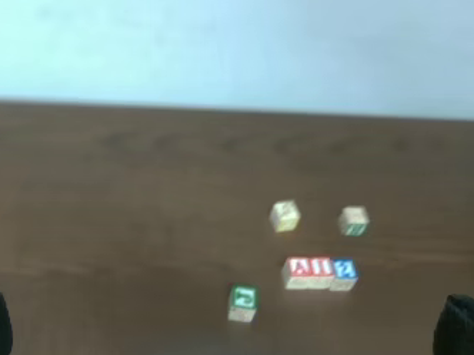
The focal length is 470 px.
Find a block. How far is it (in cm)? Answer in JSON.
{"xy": [241, 298], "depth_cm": 56.1}
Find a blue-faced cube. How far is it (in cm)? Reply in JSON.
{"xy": [353, 217], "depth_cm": 68.4}
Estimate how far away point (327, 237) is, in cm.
68.8
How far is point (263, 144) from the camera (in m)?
0.82
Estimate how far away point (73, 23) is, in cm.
77.1
